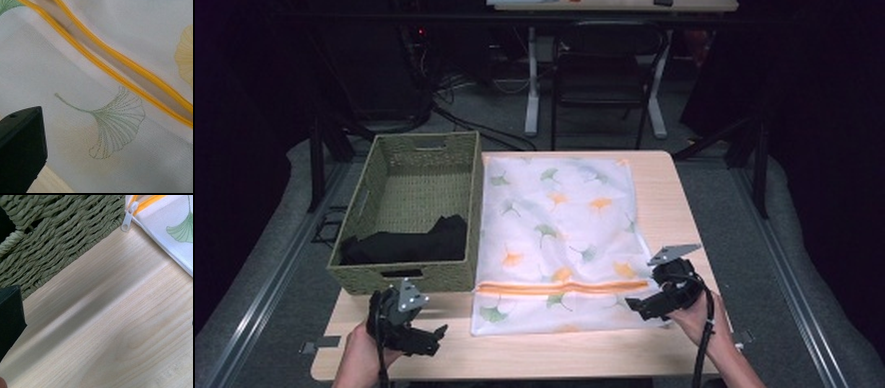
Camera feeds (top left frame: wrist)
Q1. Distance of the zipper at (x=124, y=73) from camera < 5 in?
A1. no

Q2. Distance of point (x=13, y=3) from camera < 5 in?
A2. no

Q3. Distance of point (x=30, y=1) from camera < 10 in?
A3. yes

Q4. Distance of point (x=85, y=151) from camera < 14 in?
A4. yes

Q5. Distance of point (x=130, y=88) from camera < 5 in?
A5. no

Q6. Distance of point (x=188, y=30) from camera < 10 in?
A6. yes

